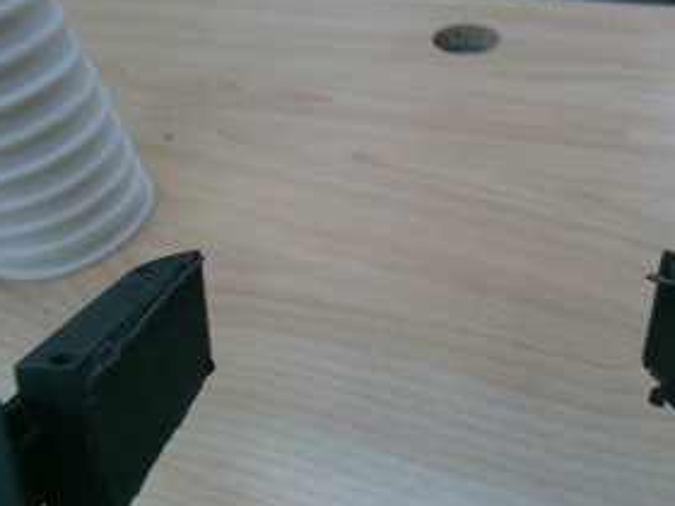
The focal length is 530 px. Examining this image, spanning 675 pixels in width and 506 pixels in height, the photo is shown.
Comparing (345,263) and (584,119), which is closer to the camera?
(345,263)

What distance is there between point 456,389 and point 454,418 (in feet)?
0.037

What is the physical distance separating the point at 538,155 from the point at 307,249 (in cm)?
13.4

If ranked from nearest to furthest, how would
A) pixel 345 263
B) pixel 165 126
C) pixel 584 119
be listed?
pixel 345 263 < pixel 584 119 < pixel 165 126

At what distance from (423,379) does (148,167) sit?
20.5 centimetres

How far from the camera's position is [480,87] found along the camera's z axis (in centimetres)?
32.6

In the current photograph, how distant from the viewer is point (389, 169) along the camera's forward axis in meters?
0.280

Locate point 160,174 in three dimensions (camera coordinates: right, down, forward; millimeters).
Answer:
(-99, -44, 302)

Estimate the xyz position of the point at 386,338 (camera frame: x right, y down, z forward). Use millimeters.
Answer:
(20, 34, 207)

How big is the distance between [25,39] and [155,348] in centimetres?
17.5

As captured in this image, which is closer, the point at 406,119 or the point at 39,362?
the point at 39,362

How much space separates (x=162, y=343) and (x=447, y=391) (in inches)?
5.15

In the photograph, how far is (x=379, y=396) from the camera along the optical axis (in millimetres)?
191

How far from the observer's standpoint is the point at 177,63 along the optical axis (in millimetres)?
397

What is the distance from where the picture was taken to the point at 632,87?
30.5cm

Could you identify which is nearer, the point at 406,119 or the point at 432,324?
the point at 432,324

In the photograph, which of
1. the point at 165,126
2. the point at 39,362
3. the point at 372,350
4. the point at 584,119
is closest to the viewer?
the point at 39,362

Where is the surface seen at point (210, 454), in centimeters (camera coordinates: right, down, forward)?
(-4.3, 6.9, 18.6)

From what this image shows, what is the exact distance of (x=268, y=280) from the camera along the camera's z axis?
23.7cm

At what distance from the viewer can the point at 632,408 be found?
174 millimetres

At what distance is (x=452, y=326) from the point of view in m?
0.207

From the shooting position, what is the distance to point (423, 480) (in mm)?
169

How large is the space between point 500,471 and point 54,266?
21.1 cm
